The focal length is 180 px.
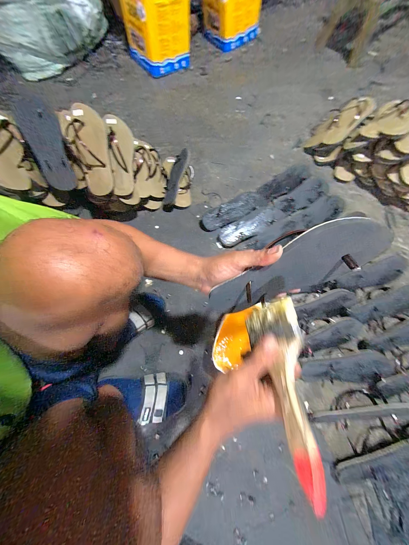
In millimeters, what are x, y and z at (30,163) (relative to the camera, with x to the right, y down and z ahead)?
(-479, -302, 505)

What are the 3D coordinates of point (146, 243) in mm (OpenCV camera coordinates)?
(-101, -50, 318)

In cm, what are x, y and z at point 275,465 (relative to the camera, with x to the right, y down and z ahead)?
(17.9, 48.7, 46.1)

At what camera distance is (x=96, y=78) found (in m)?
0.93

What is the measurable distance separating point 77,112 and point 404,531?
129.4 cm

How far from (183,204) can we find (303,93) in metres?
1.29

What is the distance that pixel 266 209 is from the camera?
2.136 ft

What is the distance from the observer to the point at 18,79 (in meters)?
0.91

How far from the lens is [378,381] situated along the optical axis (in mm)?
492

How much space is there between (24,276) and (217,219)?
1.902 ft

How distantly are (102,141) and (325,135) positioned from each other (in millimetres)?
828

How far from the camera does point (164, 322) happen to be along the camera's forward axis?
581mm

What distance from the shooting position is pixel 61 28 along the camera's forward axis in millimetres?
814

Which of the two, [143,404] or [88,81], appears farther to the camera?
[88,81]

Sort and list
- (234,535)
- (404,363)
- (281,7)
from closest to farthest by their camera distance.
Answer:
(234,535), (404,363), (281,7)

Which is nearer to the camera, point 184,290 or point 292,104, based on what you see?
point 184,290

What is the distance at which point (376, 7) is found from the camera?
869 mm

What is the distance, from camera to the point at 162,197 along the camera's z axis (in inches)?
27.31

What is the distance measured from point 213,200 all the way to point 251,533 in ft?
3.10

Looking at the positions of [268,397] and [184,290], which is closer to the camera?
[268,397]

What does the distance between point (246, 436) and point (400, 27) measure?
215.4cm

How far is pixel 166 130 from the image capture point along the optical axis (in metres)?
1.17

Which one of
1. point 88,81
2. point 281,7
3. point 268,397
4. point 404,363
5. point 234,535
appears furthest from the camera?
point 281,7
